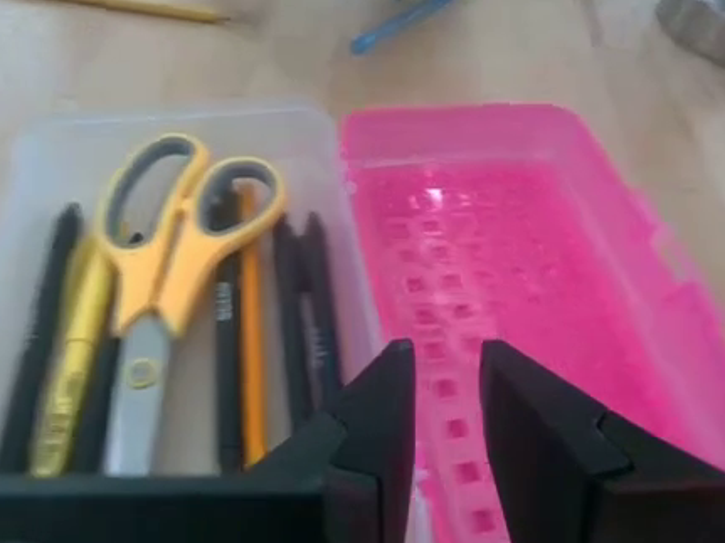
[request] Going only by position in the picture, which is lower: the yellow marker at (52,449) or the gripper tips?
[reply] the yellow marker at (52,449)
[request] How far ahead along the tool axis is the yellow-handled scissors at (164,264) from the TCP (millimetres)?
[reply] 109
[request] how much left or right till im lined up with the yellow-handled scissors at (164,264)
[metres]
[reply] left: 0.105
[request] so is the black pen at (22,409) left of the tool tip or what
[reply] yes
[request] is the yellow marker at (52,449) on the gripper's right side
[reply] no
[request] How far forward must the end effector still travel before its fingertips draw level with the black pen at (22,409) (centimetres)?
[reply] 5.8
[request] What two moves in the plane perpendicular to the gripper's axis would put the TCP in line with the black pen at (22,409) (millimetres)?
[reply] left: 138 / down: 48
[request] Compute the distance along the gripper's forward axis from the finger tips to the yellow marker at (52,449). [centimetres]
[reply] 4.9
